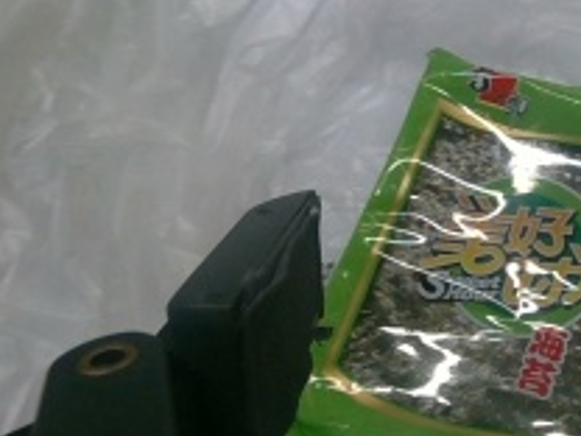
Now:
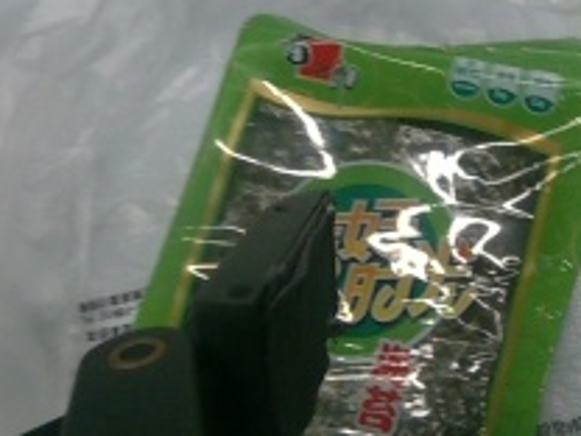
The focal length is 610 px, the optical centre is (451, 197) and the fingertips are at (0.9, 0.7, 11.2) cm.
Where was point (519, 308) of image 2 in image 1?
out of view
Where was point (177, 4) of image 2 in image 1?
[361, 33]
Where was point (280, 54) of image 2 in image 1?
[465, 81]
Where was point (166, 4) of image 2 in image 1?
[352, 32]
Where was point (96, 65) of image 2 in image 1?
[290, 76]
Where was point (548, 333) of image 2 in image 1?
out of view
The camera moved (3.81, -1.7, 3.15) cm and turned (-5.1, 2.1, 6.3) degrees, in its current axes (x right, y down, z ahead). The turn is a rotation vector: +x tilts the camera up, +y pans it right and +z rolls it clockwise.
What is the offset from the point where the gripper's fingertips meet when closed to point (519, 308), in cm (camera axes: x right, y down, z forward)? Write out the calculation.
Match in image 1: out of view, so can't triangulate
Depth ≈ 14.5 cm
Right of the camera = (x − centre x) × depth ÷ focal length = (519 − 451) × 14.5 ÷ 610 = 1.6 cm
Down from the camera = (y − centre y) × depth ÷ focal length = (308 − 197) × 14.5 ÷ 610 = 2.6 cm
Offset = (right, down, depth) − fingertips = (1.6, 2.6, 14.5) − (0.9, 0.7, 11.2) = (0.7, 1.9, 3.3) cm
Would closing now pinch that exact spot? no
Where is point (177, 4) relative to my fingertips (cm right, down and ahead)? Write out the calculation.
Match in image 1: (361, 33)
Lens distortion: small
Without the rotation = (361, 33) rotated by (5.1, -2.1, -6.3) degrees = (314, -15)
Shift in x = 314 − 177 = 137 px
Pixels from centre = 314 − 451 = -137 px
Depth = (focal length × move right − pixels from centre × move ahead) ÷ shift = (610 × 3.81 − (-137) × 3.15) ÷ 137 = (2324.1 − (-431.55)) ÷ 137 = 2755.65 ÷ 137 = 20.1 cm
Right of the camera = (x − centre x) × depth ÷ focal length = (177 − 451) × 20.1 ÷ 610 = -9.0 cm
Down from the camera = (y − centre y) × depth ÷ focal length = (4 − 197) × 20.1 ÷ 610 = -6.4 cm
Offset = (right, down, depth) − fingertips = (-9.0, -6.4, 20.1) − (0.9, 0.7, 11.2) = (-9.9, -7.1, 8.9) cm
Would closing now pinch that exact spot? no
